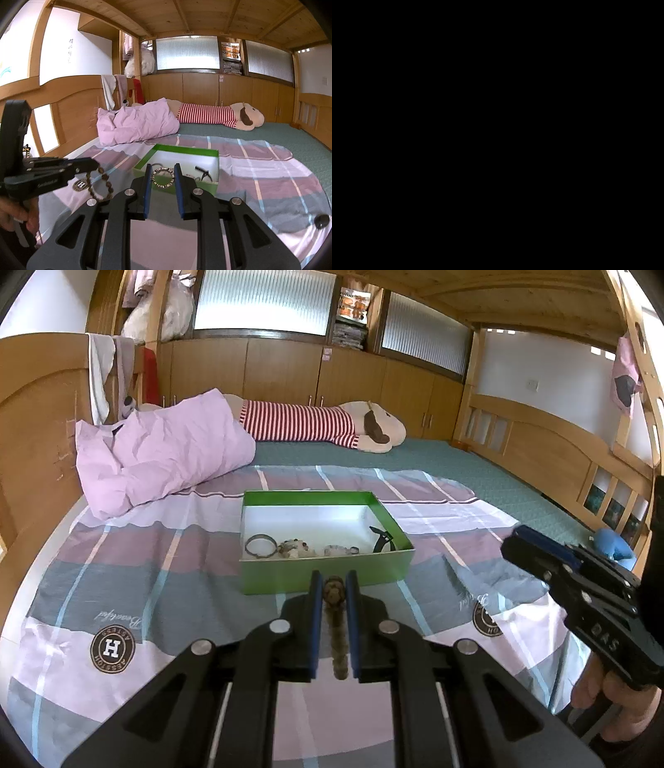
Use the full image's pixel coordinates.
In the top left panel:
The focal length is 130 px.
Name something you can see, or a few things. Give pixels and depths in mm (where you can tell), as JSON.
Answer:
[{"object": "box", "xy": [186, 150], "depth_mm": 531}, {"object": "silver ring-shaped bracelet", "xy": [163, 177]}]

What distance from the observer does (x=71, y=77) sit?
1.695 feet

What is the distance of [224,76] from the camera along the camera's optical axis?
1.098m

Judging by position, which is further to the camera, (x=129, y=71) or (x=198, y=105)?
(x=129, y=71)

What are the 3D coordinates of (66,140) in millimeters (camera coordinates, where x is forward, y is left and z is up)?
(561, 544, -28)

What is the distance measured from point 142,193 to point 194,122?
41.44 inches

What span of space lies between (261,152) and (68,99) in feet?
3.594

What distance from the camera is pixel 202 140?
2.438 ft

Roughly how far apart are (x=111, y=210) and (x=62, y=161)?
0.505ft

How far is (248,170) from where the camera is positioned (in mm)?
439

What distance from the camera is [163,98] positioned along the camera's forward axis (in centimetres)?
98.2

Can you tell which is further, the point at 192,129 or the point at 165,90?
the point at 165,90

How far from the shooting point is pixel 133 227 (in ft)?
0.858

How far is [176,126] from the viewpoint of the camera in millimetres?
852

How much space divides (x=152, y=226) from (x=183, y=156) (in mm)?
328

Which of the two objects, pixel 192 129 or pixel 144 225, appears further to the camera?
pixel 192 129

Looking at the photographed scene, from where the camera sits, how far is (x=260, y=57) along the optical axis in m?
0.906

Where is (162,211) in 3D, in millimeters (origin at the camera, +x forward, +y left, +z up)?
(314, 5, -215)
